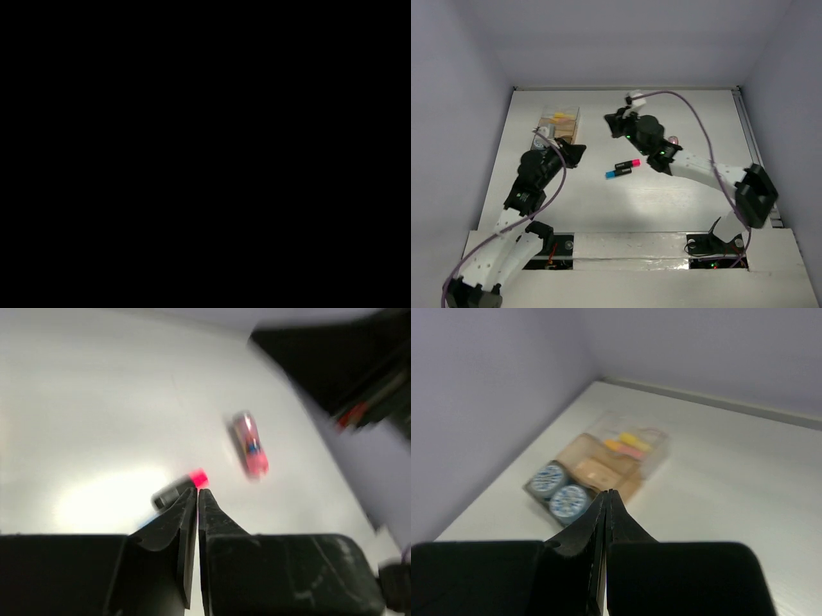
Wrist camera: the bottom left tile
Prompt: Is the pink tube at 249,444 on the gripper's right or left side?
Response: Right

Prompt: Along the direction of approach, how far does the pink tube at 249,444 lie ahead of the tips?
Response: 27.9 centimeters

